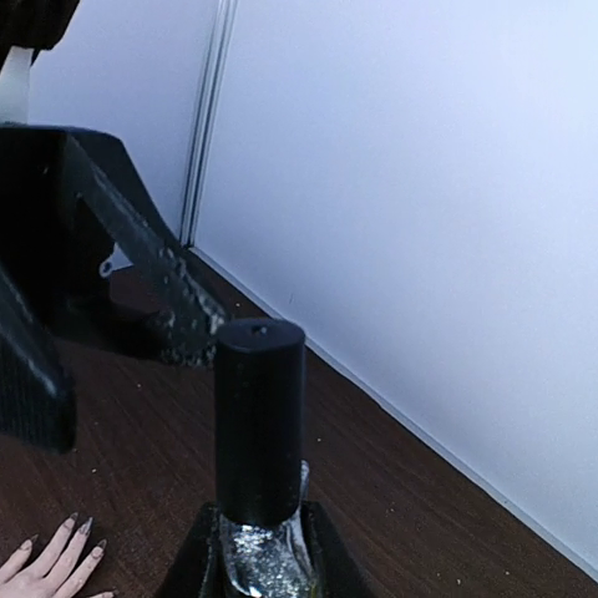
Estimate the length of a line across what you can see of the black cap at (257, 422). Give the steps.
Actual size: about 1.4 cm
Endpoints: (216, 422), (302, 422)
Size in the image = 302 - 216 = 86 px
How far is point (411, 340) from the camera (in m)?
0.615
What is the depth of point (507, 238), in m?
0.475
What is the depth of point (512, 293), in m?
0.486
